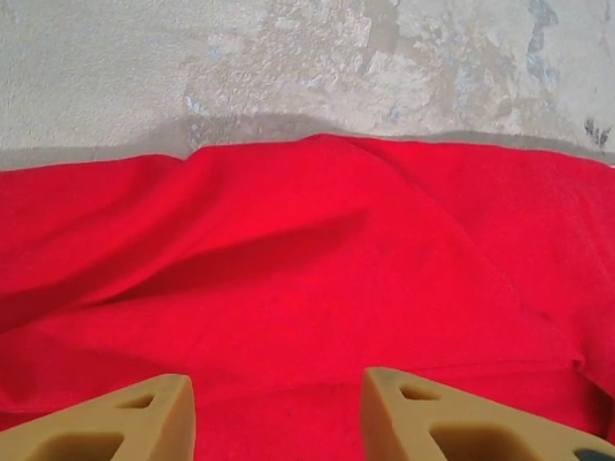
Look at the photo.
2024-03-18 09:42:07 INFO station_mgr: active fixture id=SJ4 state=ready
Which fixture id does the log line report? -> The log reports fixture id SJ4.
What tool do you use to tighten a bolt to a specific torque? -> A torque wrench
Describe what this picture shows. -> A wrist camera view of red fabric with some folds lying on a patchy pale grey surface, with two yellowish gripper fingers at the bottom edge.
Can you tell how far the red cloth at pixel column 274, row 261 is from the camera (inches)? A rough figure will do. Just the number. -> 8
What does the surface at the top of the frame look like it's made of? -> It looks like a hard, worn surface with patchy whitish-grey paint or plaster.
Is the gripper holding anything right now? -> Nothing visible between the fingers
